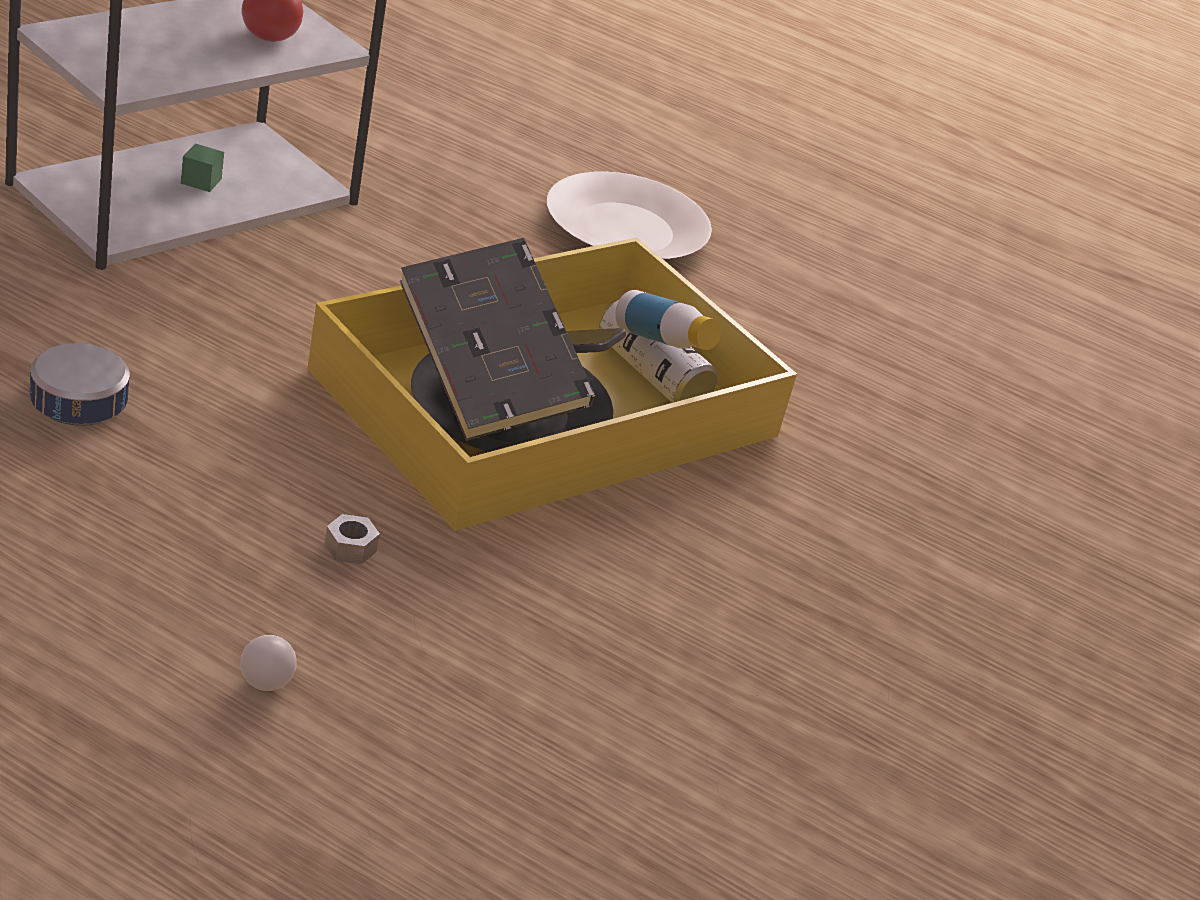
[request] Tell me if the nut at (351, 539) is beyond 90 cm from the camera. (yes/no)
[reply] Yes.
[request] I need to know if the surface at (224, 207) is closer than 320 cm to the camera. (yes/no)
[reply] Yes.
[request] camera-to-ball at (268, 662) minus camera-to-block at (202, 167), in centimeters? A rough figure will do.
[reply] Roughly -57 cm.
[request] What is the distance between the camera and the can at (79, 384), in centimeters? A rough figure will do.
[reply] Close to 174 cm.
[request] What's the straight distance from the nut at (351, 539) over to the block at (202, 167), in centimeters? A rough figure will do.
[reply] I get 59 cm.
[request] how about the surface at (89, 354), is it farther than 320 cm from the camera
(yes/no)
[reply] No.
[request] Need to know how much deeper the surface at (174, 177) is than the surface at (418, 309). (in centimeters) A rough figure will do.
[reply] I'd say 29 cm.
